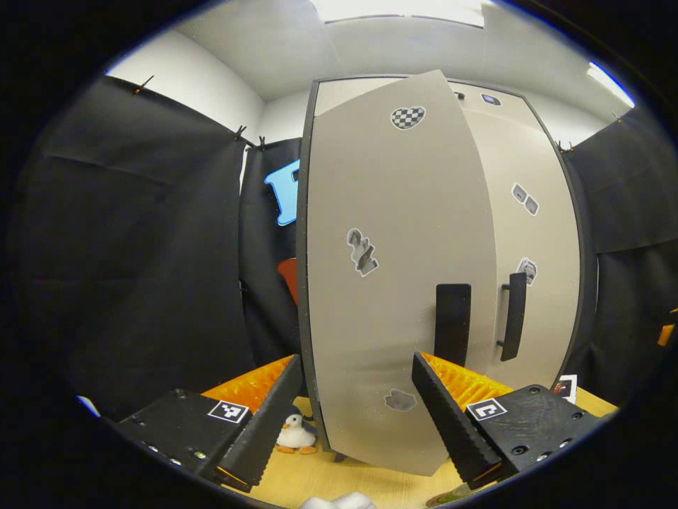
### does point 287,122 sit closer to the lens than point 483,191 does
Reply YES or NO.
NO.

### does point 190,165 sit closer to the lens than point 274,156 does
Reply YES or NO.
YES.

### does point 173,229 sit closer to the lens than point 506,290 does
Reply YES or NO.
NO.

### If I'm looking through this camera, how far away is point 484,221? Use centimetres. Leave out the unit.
18.9

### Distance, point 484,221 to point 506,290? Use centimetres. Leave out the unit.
9.3

